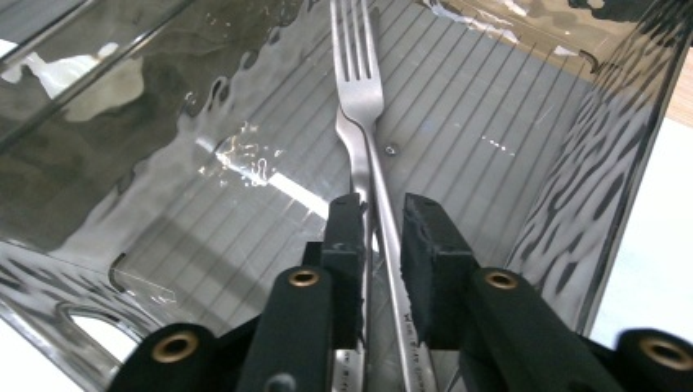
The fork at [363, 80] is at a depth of 0.192m.
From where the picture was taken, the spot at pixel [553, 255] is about 0.119m away.
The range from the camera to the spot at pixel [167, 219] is 0.170m.
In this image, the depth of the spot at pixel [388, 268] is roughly 0.151m.
